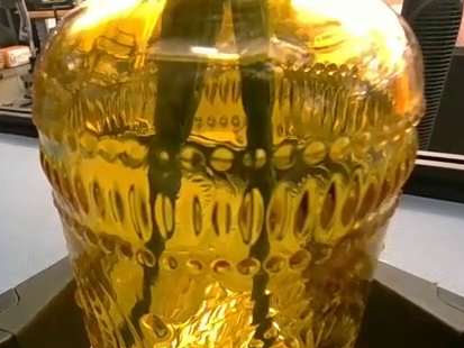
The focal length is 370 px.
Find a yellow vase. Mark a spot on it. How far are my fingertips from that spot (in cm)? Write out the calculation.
Where the fingertips would meet: pixel (221, 260), depth: about 10.9 cm
Yellow vase: pixel (227, 108), depth: about 5.5 cm
Ahead = object depth - fingertip depth = 5.5 - 10.9 = -5.4 cm
Right of the fingertips: about -0.4 cm
Down from the fingertips: about -3.2 cm
Distance = sqrt(ahead^2 + right^2 + down^2) = sqrt((-5.4)^2 + (-0.4)^2 + (-3.2)^2) = 6.3 cm
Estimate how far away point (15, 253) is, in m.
0.17
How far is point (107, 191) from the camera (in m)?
0.06
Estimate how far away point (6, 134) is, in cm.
31.4
